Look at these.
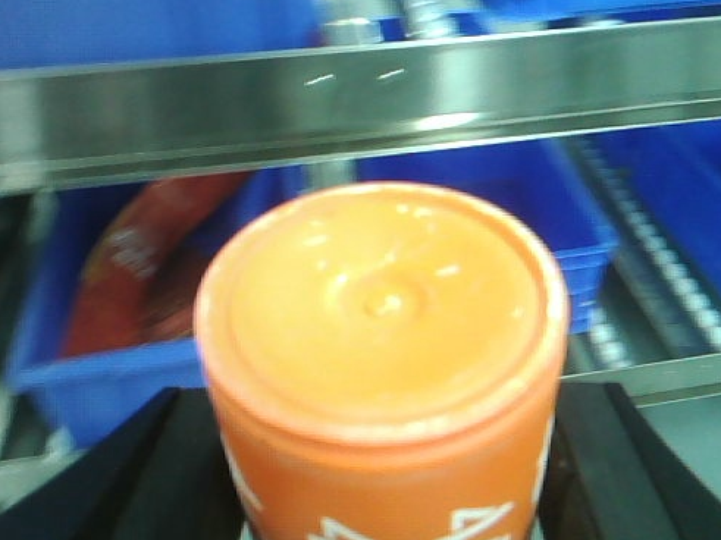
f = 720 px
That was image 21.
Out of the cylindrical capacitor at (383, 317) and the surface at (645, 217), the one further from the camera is the surface at (645, 217).
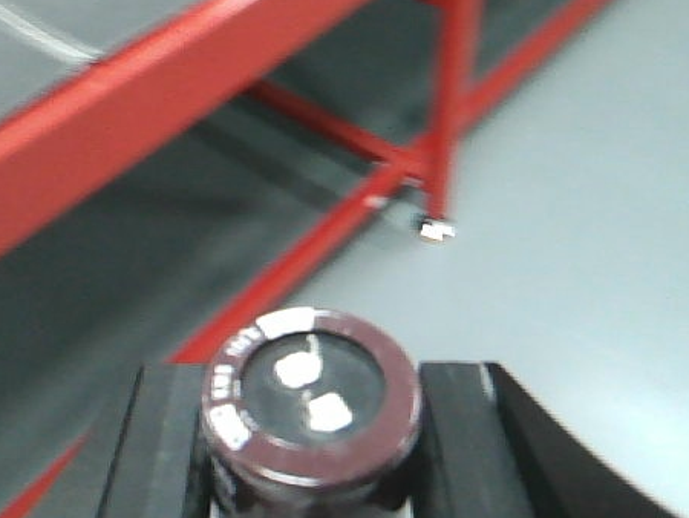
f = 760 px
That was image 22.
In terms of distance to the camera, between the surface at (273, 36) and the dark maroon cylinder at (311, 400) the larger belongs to the surface at (273, 36).
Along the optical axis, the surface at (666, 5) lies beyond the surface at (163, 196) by 37 cm.
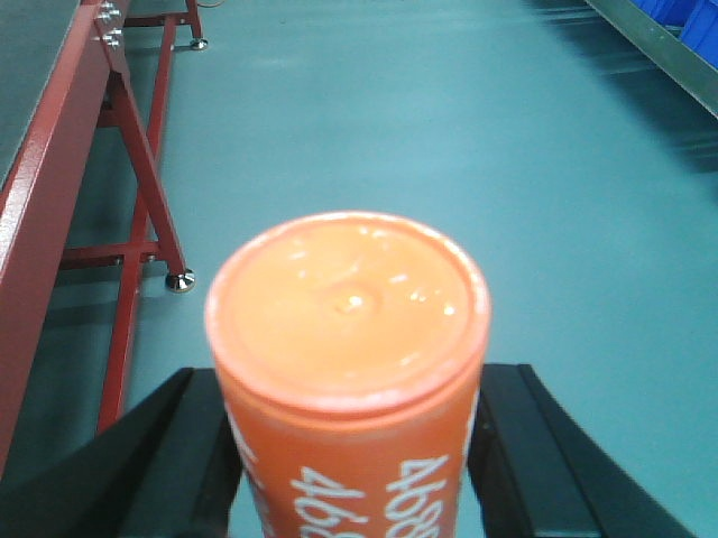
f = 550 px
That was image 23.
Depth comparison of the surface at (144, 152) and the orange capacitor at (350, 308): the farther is the surface at (144, 152).
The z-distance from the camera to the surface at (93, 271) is 149 cm.
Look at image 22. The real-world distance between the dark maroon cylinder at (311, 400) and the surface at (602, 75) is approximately 187 cm.
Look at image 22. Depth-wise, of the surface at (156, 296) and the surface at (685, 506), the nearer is the surface at (685, 506).
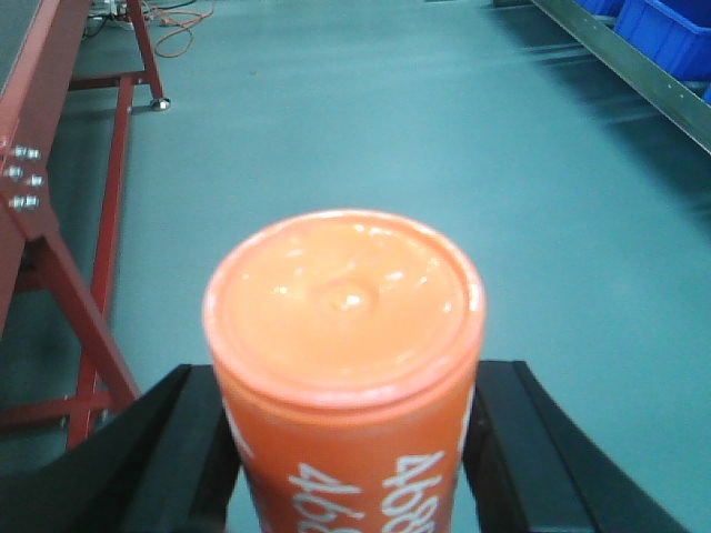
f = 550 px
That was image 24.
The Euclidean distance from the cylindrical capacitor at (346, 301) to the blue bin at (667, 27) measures 191 cm.
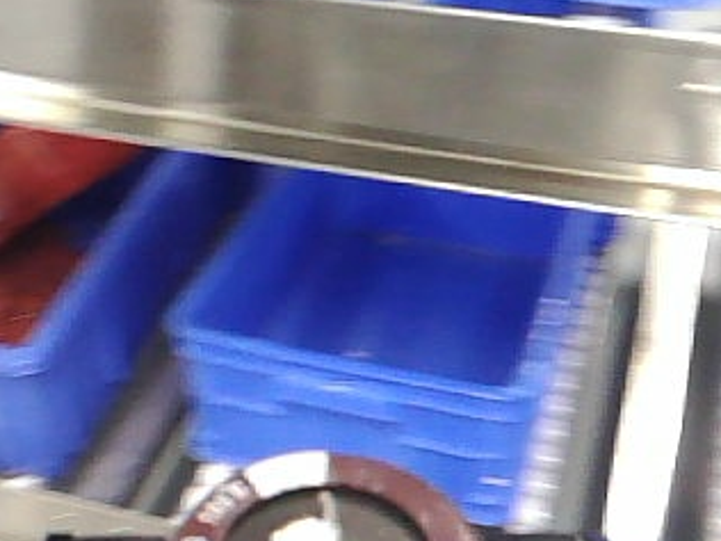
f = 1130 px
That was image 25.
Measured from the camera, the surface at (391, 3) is 63 cm away.
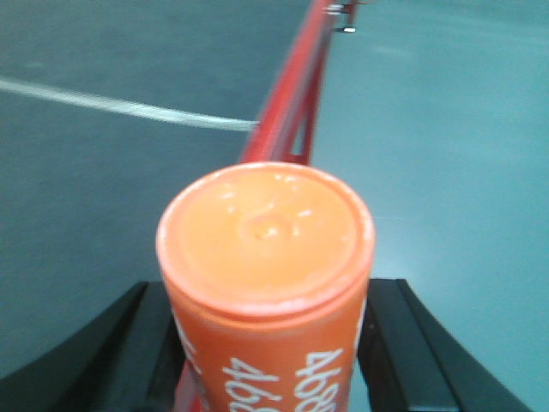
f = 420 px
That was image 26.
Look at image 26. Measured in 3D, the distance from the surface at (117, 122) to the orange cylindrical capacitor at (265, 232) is 64 cm.
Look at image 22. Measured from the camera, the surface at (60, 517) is 9 cm away.
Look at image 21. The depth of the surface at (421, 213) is 11 cm.
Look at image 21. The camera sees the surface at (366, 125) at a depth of 63 cm.
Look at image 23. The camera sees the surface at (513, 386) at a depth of 12 cm.
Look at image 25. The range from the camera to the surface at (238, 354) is 100 cm.
